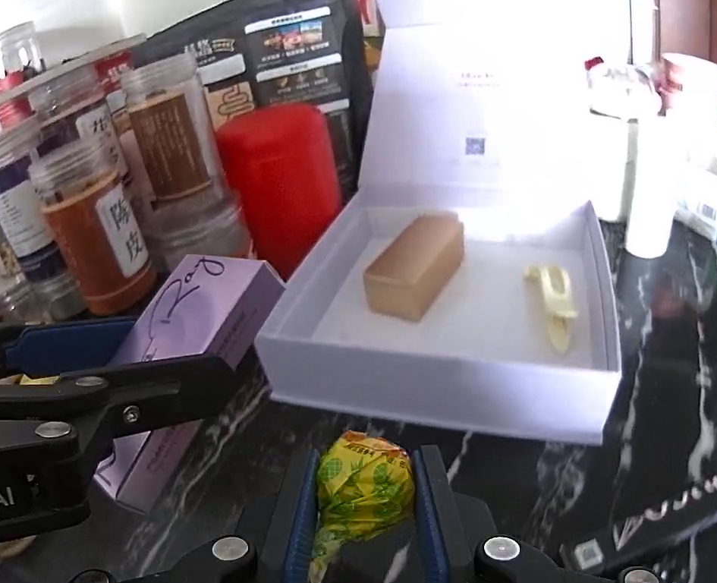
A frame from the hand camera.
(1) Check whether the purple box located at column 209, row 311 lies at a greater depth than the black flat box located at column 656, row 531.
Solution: No
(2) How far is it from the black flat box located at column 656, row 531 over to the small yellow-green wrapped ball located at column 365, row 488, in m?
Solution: 0.17 metres
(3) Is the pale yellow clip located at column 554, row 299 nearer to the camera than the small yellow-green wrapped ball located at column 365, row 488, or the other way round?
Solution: The small yellow-green wrapped ball
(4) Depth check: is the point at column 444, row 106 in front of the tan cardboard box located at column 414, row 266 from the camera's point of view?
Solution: No
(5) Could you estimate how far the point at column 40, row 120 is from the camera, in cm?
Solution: 27 centimetres
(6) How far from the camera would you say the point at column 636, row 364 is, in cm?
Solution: 29 centimetres
